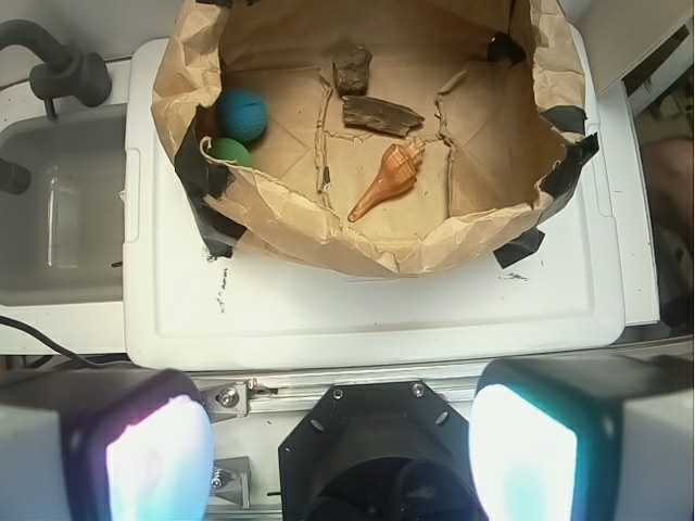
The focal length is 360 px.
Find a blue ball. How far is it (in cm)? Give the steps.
Location: (242, 118)
Edge pixels: (241, 89), (241, 141)
Size in the image = 141 - 89 = 52 px
True size ≈ 4.1 cm
Depth = focal length × true size / size in the image = 360 × 4.1 / 52 = 28.4 cm
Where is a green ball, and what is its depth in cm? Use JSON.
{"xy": [225, 149], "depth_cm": 26.9}
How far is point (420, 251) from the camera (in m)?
0.162
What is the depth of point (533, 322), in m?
0.281
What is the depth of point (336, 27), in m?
0.289
